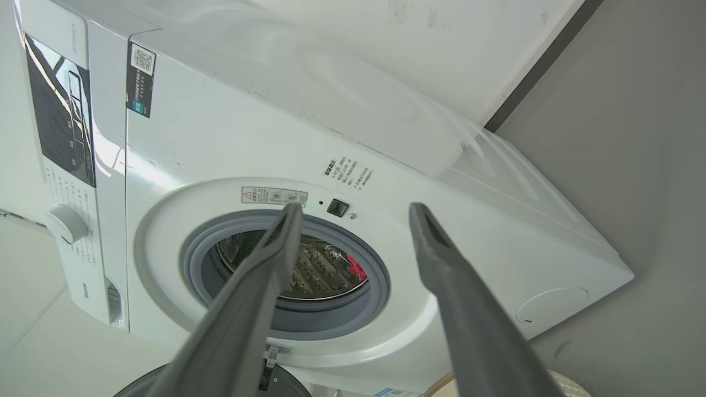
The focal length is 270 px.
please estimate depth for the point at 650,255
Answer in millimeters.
403 mm, roughly.

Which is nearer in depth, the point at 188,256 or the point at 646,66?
The point at 188,256 is nearer.

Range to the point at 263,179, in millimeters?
The point at 263,179 sits about 325 mm away.

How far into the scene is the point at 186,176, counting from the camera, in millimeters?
305 mm or so.

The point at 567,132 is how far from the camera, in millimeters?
About 636 mm.

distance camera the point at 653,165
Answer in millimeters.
Somewhere near 443 mm.

